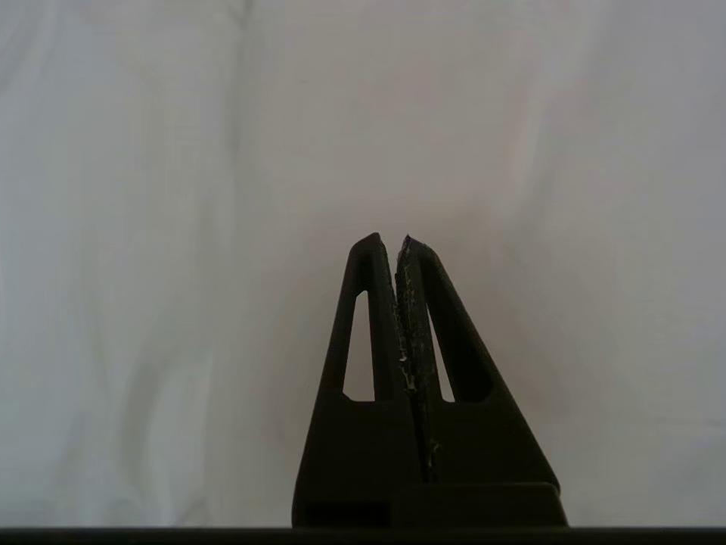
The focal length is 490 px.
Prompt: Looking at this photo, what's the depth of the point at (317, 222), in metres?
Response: 0.192

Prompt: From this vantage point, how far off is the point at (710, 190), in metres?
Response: 0.189

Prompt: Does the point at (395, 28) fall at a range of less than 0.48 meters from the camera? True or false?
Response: True

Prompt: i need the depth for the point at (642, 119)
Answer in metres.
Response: 0.190

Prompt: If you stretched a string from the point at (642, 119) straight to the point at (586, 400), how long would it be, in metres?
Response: 0.112

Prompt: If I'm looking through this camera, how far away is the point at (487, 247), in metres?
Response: 0.188

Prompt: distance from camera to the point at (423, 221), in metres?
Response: 0.189

